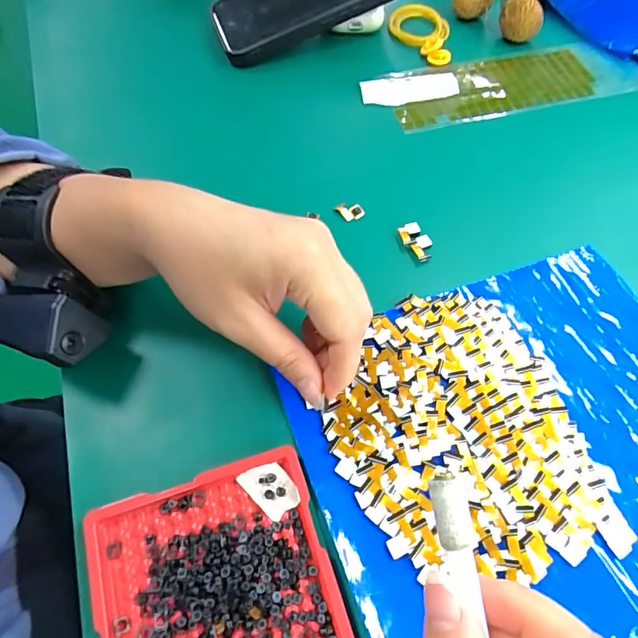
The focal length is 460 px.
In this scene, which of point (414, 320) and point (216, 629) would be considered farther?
point (414, 320)

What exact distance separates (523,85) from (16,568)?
0.51 m

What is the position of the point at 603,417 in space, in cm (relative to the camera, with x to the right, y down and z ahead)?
(15.8, 5.5, 24.3)

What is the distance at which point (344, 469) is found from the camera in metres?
0.23

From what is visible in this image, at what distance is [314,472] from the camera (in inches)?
9.08

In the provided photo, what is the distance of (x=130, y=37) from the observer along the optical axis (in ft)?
1.63

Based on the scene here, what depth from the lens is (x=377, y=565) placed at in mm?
209

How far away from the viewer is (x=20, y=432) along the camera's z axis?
0.34m

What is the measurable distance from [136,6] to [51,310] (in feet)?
1.24

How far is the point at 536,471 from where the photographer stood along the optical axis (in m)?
0.23

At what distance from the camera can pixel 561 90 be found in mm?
418

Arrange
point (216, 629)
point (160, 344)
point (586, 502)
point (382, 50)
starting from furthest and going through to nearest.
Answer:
point (382, 50) → point (160, 344) → point (586, 502) → point (216, 629)

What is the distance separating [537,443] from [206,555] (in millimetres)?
174

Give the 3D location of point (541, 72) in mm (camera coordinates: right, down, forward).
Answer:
(204, -224, 416)

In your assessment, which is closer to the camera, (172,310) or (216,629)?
(216,629)

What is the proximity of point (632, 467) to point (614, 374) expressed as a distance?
0.178 ft

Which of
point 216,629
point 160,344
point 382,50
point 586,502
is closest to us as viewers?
point 216,629

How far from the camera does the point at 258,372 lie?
25.9cm

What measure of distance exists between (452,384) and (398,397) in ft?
0.11

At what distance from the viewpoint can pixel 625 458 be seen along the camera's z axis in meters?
0.23

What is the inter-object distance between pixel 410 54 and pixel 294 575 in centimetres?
42.2

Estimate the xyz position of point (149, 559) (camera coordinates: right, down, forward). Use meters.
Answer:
(-0.077, 0.111, 0.211)

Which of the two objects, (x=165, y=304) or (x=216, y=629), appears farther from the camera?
(x=165, y=304)
